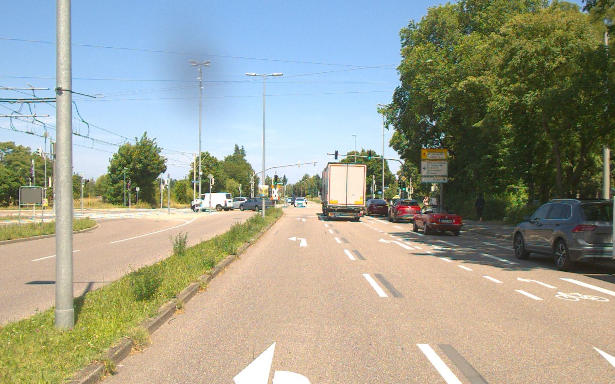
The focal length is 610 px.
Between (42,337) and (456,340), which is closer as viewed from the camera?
(42,337)

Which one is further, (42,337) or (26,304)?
(26,304)

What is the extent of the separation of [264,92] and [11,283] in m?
28.1

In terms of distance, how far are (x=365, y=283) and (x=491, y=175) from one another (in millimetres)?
34019

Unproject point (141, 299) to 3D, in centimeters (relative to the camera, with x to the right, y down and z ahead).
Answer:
(-224, 138, 819)

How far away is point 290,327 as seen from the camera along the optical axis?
23.6 feet

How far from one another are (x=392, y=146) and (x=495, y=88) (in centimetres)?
2534

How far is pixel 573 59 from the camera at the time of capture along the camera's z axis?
91.9ft

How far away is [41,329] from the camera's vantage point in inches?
242

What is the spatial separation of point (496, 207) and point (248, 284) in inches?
1295

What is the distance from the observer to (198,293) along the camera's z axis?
956cm

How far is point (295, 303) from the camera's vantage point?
8.84 metres

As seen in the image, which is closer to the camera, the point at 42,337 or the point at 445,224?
the point at 42,337

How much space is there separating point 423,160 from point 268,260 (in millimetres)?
38831

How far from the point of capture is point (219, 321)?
24.8 feet

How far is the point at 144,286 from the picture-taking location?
8178 millimetres

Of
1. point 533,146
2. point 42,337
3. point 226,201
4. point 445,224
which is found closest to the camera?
point 42,337

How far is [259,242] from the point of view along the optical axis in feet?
68.0

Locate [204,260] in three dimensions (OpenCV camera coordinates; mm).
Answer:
(-2041, 1304, 12034)

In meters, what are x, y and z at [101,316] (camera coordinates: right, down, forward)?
(-2.46, 1.42, 7.22)

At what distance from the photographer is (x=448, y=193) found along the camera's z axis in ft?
171

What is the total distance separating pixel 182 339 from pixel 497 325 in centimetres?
386

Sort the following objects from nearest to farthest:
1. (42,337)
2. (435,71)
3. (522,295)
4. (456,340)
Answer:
(42,337) < (456,340) < (522,295) < (435,71)
